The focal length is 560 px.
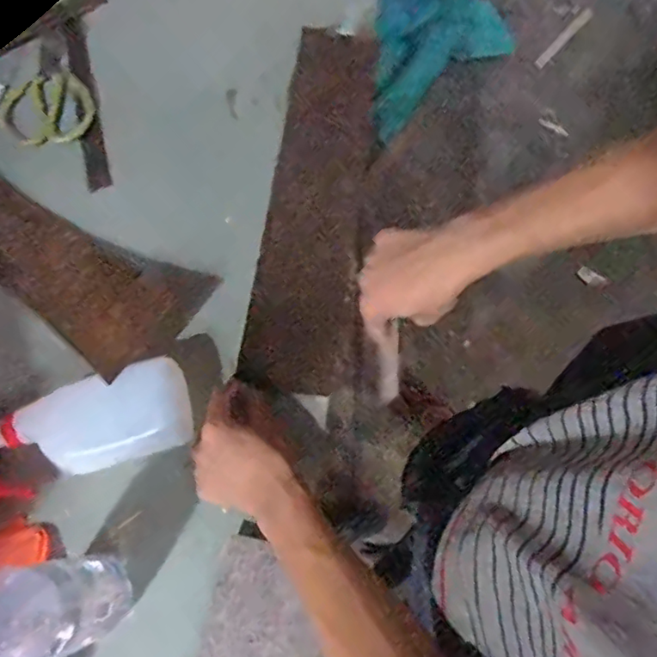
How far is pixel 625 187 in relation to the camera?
1.239 ft

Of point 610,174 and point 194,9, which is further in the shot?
point 194,9

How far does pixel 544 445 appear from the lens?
0.367m

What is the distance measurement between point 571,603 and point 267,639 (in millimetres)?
311

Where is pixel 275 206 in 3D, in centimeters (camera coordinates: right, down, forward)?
(-5.7, -13.2, 60.2)

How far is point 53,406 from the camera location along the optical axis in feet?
1.755

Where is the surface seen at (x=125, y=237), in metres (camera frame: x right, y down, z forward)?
(-0.224, -0.100, 0.614)

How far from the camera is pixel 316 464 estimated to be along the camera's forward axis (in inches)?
21.11

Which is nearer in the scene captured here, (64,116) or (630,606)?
(630,606)

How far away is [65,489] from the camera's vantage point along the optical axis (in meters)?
0.544

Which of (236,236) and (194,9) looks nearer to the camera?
(236,236)

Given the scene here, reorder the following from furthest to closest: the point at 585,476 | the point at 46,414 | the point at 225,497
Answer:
1. the point at 46,414
2. the point at 225,497
3. the point at 585,476

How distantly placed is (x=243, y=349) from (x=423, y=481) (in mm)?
220

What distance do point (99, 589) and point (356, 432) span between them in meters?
0.257

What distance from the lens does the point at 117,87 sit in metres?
0.663

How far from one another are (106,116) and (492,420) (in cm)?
54.8

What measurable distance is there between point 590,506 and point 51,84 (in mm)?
708

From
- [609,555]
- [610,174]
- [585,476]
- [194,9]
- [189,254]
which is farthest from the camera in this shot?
[194,9]

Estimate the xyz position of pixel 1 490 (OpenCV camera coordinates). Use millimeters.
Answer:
(-310, 153, 523)

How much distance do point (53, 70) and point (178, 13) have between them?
0.560 ft

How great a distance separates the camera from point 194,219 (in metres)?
0.647

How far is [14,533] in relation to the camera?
20.09 inches

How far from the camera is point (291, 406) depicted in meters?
0.553
